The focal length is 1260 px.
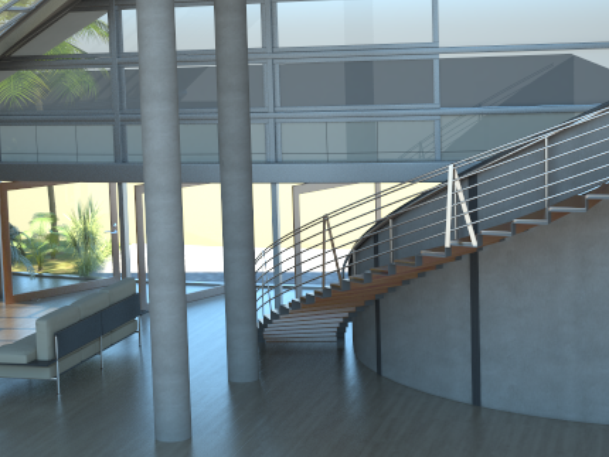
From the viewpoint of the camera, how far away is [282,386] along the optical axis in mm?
14812

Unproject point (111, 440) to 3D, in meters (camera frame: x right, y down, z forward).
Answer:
(-1.98, 2.17, 12.94)

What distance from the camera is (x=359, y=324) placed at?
15.8 meters

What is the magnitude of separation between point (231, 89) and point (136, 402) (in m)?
3.75

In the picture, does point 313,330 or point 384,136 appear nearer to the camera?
point 313,330

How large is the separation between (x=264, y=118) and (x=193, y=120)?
1158 millimetres

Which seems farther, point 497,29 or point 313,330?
point 497,29

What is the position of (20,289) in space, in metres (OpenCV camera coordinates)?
(-4.61, 0.99, 20.34)

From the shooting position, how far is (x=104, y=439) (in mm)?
12987

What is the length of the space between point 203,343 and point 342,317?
8.16ft

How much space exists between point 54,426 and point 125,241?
6.47 metres

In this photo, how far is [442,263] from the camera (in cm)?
1379

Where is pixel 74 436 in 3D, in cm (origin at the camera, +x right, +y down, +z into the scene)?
(-239, 216, 1312)

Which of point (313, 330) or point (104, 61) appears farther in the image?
point (104, 61)

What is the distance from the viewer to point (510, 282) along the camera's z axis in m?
13.3

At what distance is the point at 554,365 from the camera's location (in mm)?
13179

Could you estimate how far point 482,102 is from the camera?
18.0 meters

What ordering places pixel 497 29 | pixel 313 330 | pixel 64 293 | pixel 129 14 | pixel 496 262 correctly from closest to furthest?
pixel 496 262, pixel 313 330, pixel 497 29, pixel 129 14, pixel 64 293

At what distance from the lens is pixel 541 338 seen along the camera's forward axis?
1321 centimetres

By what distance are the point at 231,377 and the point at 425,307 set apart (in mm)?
2564

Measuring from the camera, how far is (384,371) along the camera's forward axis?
1510cm

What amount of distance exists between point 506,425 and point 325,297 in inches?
91.4

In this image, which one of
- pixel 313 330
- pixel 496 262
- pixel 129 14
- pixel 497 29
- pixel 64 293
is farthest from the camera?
pixel 64 293
